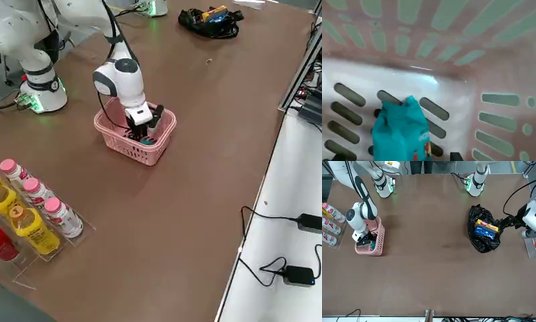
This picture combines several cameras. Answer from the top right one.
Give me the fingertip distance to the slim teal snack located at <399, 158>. Distance is 0.030 metres.
